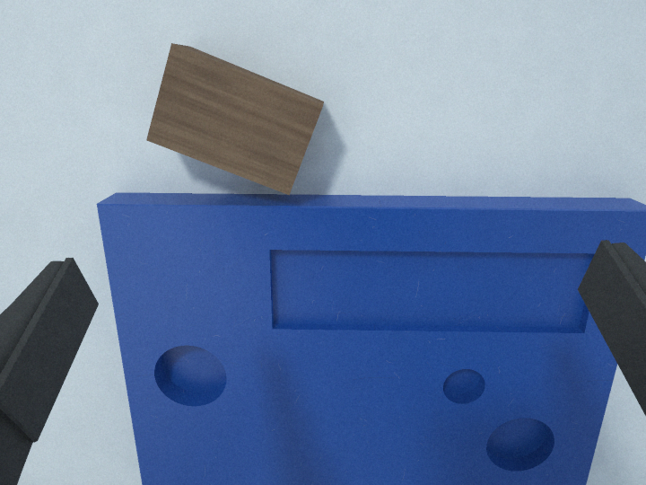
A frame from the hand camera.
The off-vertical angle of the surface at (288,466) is 90 degrees.
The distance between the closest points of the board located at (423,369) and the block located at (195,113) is 0.5 centimetres.
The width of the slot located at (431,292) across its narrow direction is 3.3 centimetres.
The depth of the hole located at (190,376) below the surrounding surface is 0.9 centimetres.
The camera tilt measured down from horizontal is 70 degrees.
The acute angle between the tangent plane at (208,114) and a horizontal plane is 0 degrees.
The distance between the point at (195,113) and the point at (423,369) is 12.8 centimetres.
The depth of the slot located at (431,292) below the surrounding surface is 0.4 centimetres.
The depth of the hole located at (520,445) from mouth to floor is 0.7 centimetres.
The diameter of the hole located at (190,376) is 2.9 centimetres.
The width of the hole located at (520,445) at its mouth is 2.9 centimetres.
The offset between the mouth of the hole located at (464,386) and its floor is 0.6 centimetres.
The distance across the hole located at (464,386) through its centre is 1.7 centimetres.
